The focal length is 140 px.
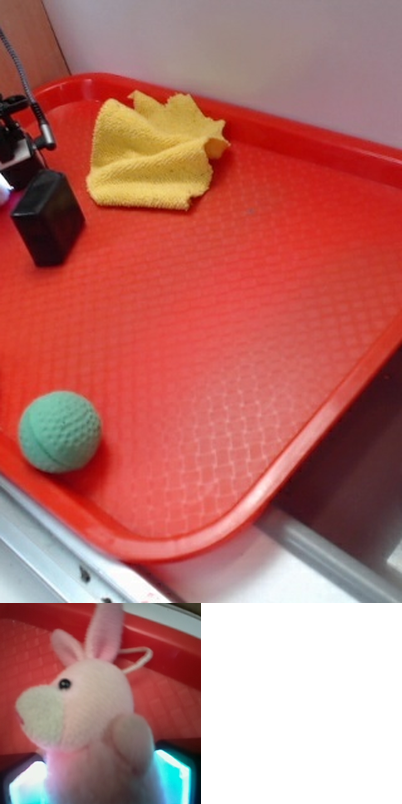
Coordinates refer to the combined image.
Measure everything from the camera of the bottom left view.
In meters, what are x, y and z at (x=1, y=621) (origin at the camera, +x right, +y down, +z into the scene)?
(-0.076, -0.063, 0.097)

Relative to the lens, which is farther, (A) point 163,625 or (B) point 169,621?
(B) point 169,621

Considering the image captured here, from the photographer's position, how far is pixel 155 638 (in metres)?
0.067

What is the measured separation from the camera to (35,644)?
0.088m

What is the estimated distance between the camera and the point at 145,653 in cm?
7.4

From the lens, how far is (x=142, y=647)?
0.073 m

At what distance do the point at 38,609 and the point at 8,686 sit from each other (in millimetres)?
52

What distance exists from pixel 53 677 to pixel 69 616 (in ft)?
0.121

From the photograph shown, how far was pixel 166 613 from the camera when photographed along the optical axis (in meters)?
0.095

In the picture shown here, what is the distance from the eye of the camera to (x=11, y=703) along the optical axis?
7.7cm

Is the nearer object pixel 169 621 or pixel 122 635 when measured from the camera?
pixel 122 635

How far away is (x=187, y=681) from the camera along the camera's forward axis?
2.90 inches

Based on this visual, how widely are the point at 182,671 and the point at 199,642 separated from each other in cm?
1.6

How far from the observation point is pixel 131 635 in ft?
0.233

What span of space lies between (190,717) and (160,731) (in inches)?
0.69

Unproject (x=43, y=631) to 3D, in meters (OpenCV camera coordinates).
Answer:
(-0.039, -0.049, 0.091)

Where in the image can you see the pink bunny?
(92, 728)
